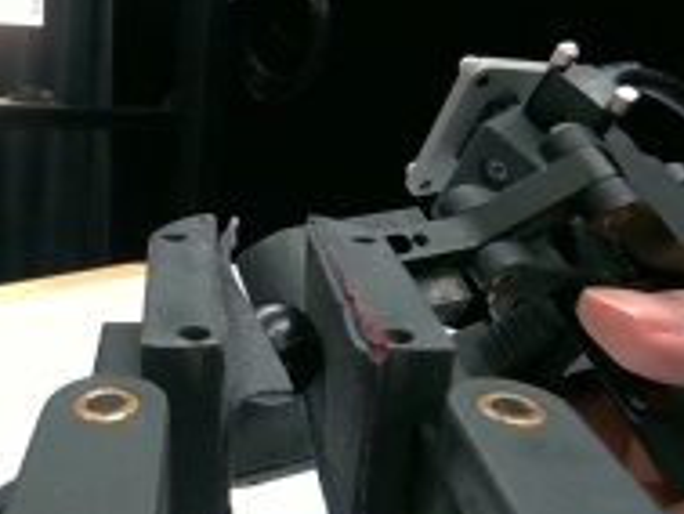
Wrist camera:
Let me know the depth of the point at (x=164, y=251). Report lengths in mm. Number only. 103
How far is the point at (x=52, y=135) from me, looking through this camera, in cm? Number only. 227.1
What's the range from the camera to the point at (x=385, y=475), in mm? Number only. 83
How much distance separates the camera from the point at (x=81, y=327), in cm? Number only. 49.5
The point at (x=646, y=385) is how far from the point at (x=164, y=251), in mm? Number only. 135
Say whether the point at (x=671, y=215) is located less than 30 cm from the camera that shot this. Yes.
